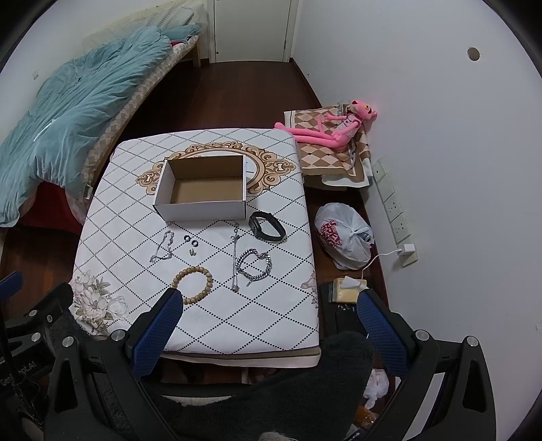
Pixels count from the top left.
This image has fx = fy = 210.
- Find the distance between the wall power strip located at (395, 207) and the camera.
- 69.9 centimeters
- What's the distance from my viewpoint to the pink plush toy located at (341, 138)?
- 82.2 centimeters
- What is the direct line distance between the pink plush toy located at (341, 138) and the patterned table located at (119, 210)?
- 87.9 centimeters
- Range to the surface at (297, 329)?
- 34.9 centimeters
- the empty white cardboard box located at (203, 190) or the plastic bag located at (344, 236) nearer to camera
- the empty white cardboard box
